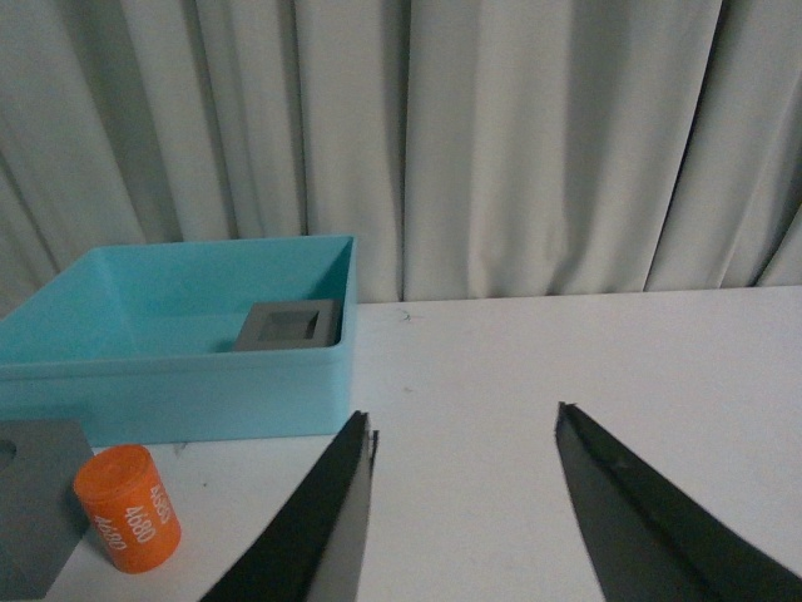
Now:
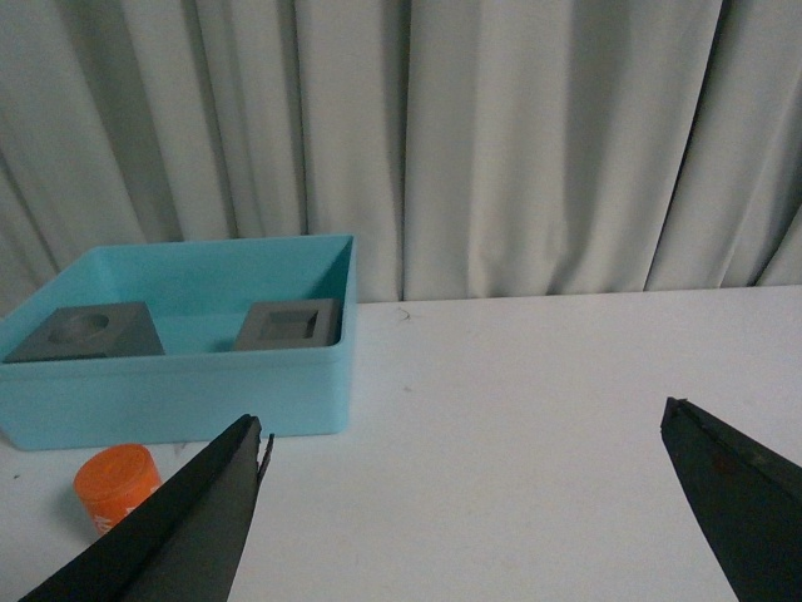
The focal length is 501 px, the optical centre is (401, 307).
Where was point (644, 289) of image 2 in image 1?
[644, 289]
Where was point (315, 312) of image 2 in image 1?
[315, 313]
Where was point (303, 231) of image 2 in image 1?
[303, 232]
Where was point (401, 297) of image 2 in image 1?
[401, 298]
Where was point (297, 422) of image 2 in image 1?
[297, 422]
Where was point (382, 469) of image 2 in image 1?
[382, 470]
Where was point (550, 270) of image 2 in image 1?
[550, 270]
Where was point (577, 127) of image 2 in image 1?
[576, 127]
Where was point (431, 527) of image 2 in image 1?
[431, 527]
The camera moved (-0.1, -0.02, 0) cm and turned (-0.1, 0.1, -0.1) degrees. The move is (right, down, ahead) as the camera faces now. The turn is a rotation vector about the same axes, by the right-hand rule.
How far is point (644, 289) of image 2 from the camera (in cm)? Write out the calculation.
Same point in image 1: (644, 289)
Lens distortion: small
Without the rotation = (644, 289) rotated by (0.1, -0.1, 0.1) degrees = (643, 289)
Shift in x = 643 − 644 = -1 px, too small to triangulate
Depth by eye ≈ 66.1 cm
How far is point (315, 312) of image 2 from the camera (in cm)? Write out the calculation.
Same point in image 1: (315, 313)
Lens distortion: small
Without the rotation = (315, 313) rotated by (0.1, -0.1, 0.1) degrees = (314, 312)
Shift in x = 314 − 315 = -1 px, too small to triangulate
Depth by eye ≈ 48.1 cm
